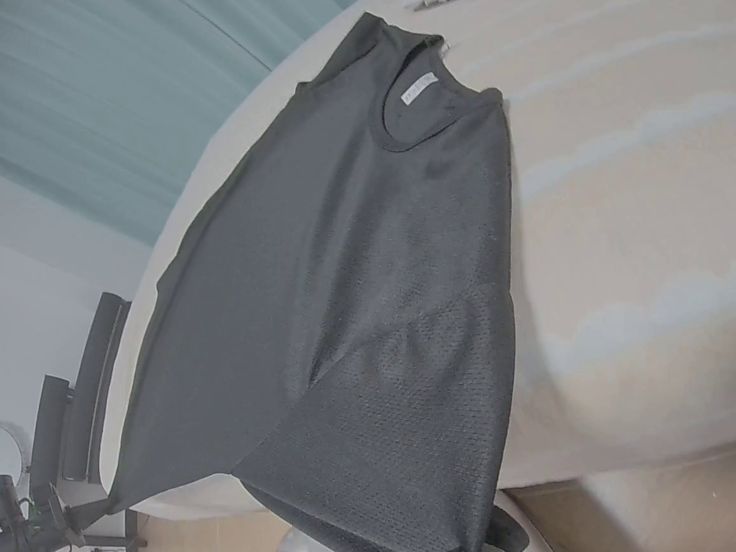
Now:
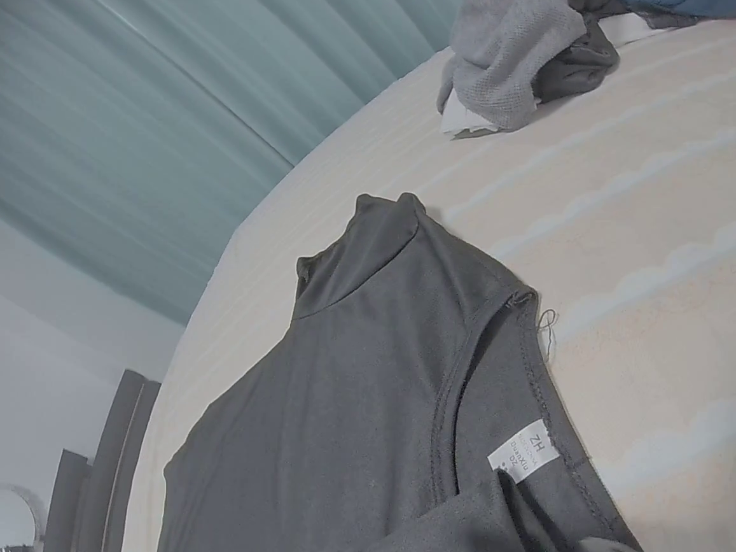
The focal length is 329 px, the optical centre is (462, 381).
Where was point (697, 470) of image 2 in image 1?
[524, 102]
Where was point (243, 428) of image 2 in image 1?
[223, 231]
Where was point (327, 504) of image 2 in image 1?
[284, 223]
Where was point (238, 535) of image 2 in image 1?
[210, 299]
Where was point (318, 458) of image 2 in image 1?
[282, 204]
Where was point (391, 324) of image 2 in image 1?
[346, 111]
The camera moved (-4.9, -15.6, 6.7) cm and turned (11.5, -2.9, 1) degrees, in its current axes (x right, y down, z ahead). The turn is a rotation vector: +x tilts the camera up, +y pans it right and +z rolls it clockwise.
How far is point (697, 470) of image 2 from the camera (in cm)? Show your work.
Same point in image 1: (524, 102)
Lens distortion: too large to triangulate
Estimated depth: about 10.6 cm
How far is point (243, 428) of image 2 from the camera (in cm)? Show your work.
Same point in image 1: (223, 231)
Lens distortion: too large to triangulate
Estimated depth: about 30.4 cm
